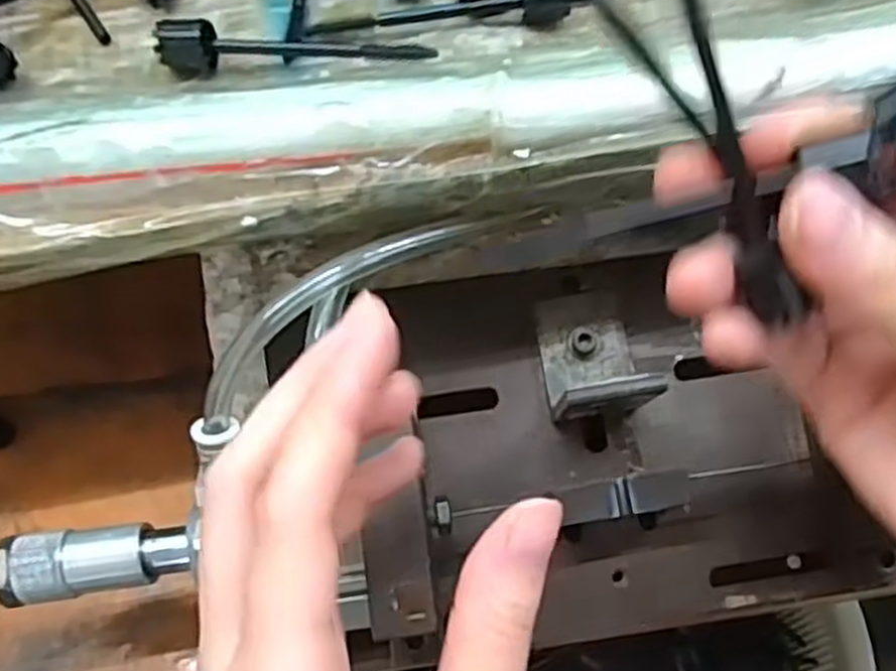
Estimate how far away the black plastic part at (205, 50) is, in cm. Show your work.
Endpoints: (154, 50), (434, 50)
Physical span ~ 8.9 cm
Span in the image = 434 - 154 = 280 px
Focal length ~ 810 px
Depth = focal length * physical span / span in the image = 810 * 8.9 / 280 = 25.7 cm
